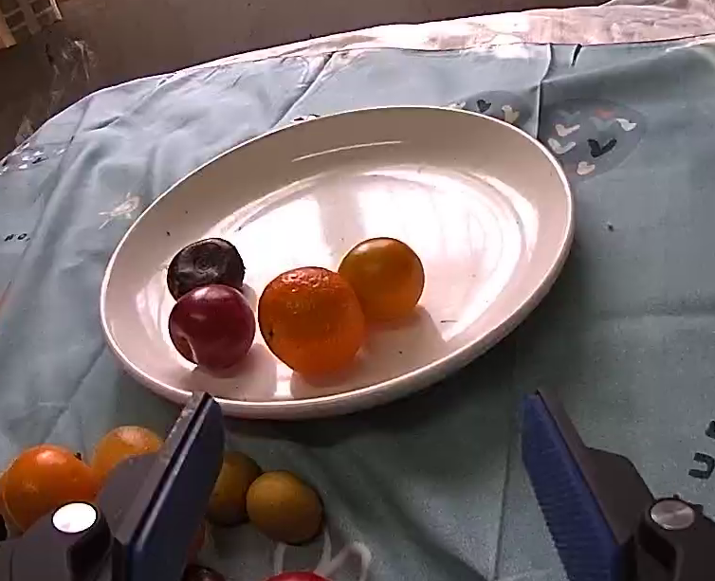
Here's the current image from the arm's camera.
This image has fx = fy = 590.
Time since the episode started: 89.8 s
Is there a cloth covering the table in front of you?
Yes, a blue-green one.

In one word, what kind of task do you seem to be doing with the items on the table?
Sorting

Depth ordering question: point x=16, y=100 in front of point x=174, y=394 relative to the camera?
no

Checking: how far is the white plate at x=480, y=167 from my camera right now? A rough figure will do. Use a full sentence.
Seen from the camera, the white plate at x=480, y=167 lies at a depth of 34 cm.

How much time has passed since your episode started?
89.8 seconds have passed since the episode started.

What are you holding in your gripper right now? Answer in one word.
Nothing

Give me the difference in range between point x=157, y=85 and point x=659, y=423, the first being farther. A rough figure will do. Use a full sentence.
The offset in depth of point x=157, y=85 relative to point x=659, y=423 is 48 cm.

